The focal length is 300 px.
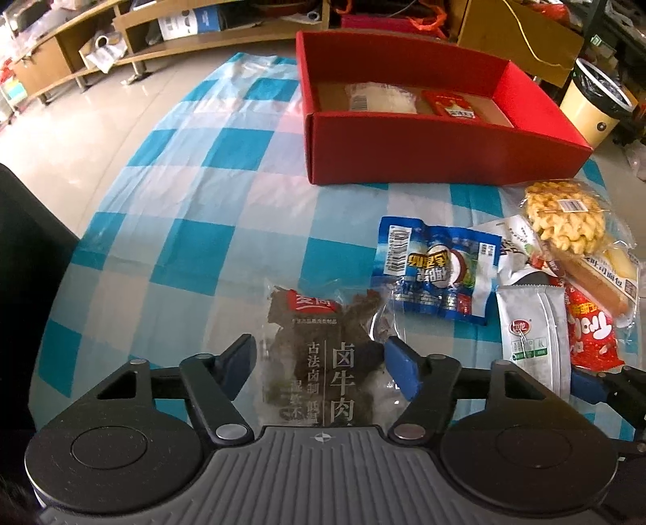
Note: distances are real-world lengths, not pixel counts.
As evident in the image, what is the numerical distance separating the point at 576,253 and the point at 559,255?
1.7cm

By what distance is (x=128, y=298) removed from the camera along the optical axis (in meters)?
0.20

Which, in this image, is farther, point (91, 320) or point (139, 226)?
point (139, 226)

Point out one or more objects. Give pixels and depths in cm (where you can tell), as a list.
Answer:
- blue-and-white checked cloth (181,194): 23.3 cm
- yellow bin (594,109)
- blue packet (435,274): 18.8 cm
- white packet (379,96): 22.2 cm
- clear beef jerky packet (323,343)
- red packet (448,103): 28.9 cm

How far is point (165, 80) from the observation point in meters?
0.81

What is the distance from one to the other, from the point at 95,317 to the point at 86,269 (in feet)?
0.16

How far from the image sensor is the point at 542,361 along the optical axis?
6.02 inches

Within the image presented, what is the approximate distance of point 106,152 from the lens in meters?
0.68

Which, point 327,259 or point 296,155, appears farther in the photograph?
point 296,155

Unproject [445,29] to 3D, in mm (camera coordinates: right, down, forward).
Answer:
(394, -776, 669)

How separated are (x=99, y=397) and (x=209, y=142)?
0.849 ft

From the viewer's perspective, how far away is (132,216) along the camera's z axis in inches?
8.87

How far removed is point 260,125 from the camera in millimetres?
271

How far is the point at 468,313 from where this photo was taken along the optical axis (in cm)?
18.6

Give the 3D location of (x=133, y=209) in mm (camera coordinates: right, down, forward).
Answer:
(-168, -56, 228)

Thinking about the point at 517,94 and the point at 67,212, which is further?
the point at 67,212

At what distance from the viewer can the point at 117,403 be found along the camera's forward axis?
0.06 metres

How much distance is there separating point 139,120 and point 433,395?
1.01m
